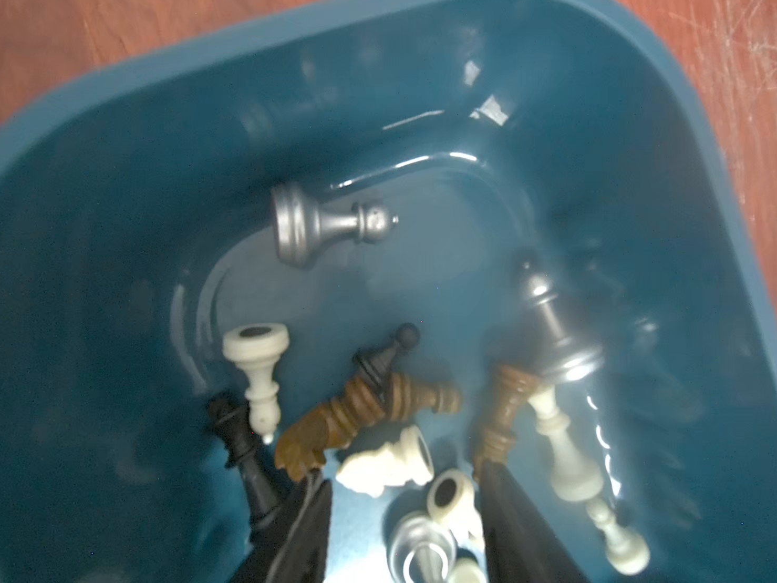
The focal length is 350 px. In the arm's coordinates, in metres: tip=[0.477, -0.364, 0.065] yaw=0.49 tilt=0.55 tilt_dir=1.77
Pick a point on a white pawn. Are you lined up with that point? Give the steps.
White pawn: pixel (257, 345)
Going straight down, the gripper lands at: (396, 426)
Error right in the image ≈ -0.047 m
Error up in the image ≈ 0.029 m
Image right, in the arm's axes = (cos(yaw), sin(yaw)) = (cos(0.49), sin(0.49)) = (0.882, 0.471)
Image up, in the arm's axes = (-sin(yaw), cos(yaw)) = (-0.471, 0.882)
Move = error right × image right + error up × image up = -0.047 × (0.882, 0.471) + 0.029 × (-0.471, 0.882) = (-0.055, 0.003) m
Goal = tip + move = (0.477, -0.364) + (-0.055, 0.003) = (0.422, -0.361) m
Length of the move = √((-0.055)² + 0.003²) = 0.055 m
Lined up (within 0.02 m)? 0.055 ≥ 0.02, so no
